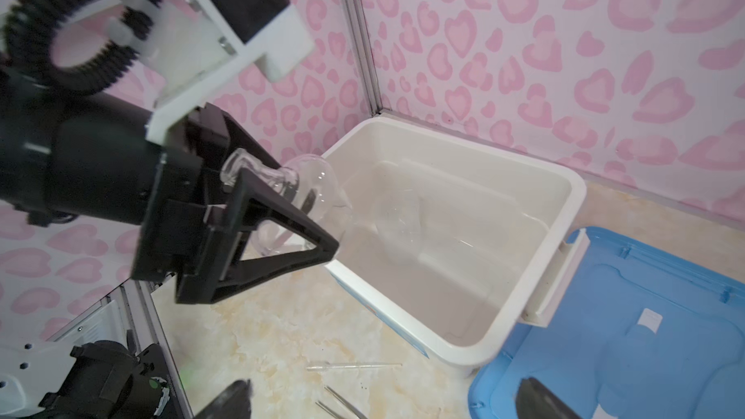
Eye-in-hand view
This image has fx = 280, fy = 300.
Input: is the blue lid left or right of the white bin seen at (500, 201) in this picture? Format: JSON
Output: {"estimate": "right"}
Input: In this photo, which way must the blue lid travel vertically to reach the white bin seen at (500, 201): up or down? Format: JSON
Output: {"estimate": "up"}
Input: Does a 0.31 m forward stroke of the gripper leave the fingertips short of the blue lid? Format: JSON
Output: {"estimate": false}
